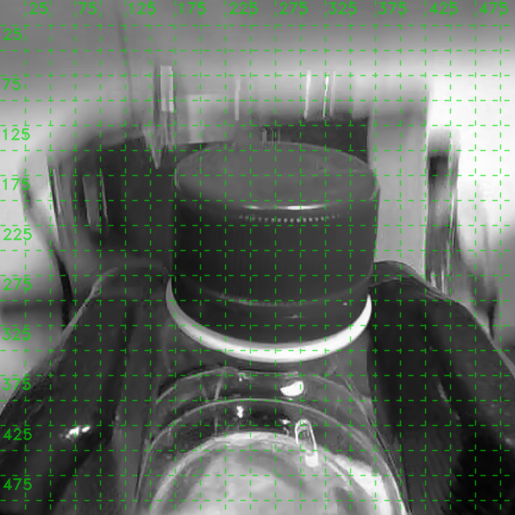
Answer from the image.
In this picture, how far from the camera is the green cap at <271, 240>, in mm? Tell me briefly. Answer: 62 mm from the camera.
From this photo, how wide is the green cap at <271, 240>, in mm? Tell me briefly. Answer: Somewhere near 29 mm.
